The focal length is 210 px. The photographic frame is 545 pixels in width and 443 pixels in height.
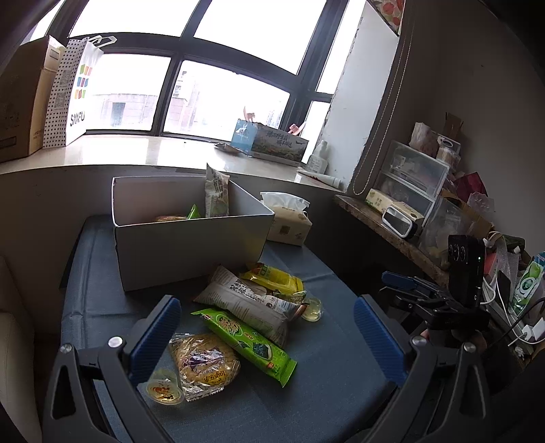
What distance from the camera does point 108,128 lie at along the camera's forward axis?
0.68m

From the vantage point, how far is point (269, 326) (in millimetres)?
280

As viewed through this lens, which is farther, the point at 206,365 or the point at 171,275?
the point at 171,275

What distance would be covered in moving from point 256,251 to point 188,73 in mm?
938

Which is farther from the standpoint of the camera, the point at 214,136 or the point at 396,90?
the point at 214,136

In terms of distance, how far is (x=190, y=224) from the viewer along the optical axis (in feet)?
0.95

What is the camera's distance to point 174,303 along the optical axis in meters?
0.10

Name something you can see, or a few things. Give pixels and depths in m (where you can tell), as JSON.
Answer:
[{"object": "long green foil packet", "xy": [245, 340], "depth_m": 0.247}, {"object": "clear-wrapped round yellow cake", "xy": [204, 364]}, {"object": "open white cardboard box", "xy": [190, 245], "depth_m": 0.312}]

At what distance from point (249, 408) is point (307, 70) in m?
1.44

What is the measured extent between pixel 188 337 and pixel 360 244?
3.706ft

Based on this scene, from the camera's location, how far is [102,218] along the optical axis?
392 mm

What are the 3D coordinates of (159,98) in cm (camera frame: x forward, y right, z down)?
(71.9, -50.5, -63.7)

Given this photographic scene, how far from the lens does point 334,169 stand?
901 millimetres

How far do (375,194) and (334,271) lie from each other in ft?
1.75

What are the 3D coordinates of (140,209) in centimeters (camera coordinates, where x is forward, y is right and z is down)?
(40.9, -29.0, -6.0)

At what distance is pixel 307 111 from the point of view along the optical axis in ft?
3.50

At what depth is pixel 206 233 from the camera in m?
0.32

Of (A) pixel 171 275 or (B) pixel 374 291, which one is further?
(B) pixel 374 291
